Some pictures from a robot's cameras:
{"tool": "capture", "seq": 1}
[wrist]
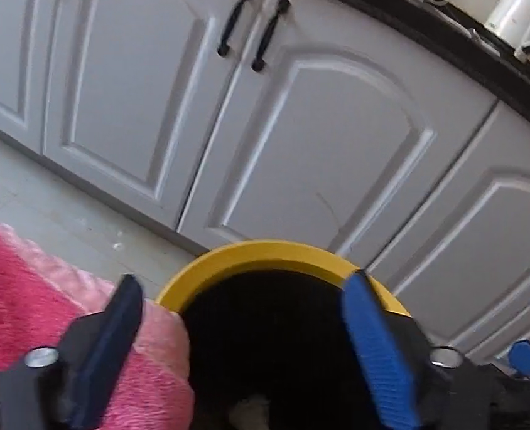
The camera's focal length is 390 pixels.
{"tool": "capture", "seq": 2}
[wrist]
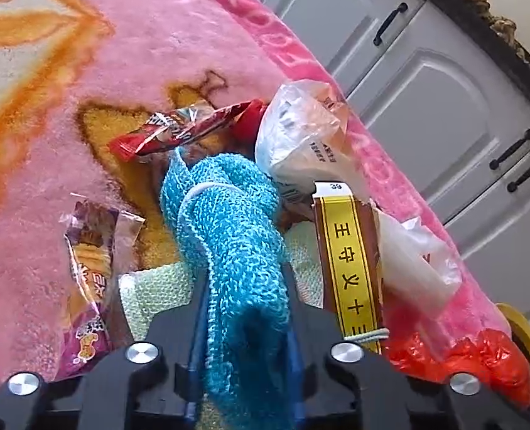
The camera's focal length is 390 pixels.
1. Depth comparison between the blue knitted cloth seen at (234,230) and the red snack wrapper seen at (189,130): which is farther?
the red snack wrapper
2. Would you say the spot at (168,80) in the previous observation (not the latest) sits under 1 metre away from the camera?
yes
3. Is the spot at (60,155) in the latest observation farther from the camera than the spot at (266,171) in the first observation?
no
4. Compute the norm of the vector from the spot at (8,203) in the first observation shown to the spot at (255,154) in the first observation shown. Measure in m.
0.661 metres
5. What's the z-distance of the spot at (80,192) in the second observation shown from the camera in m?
0.184 metres
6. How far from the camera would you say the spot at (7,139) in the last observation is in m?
0.173 metres
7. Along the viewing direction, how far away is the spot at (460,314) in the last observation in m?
0.296 metres
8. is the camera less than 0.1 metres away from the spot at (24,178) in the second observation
no
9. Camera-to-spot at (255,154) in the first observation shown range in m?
0.692 metres
